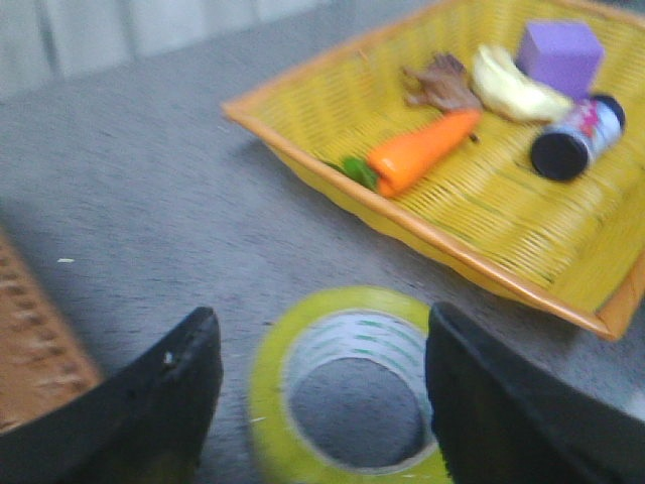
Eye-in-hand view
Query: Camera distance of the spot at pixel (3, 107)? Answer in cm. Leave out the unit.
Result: 43.8
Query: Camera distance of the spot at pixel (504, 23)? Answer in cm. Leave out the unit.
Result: 54.7
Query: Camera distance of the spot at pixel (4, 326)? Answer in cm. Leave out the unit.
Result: 22.6
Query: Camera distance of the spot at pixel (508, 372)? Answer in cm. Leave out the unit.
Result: 8.1
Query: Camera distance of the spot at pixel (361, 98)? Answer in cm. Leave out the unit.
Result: 44.9
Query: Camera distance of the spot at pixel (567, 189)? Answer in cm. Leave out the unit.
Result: 40.5
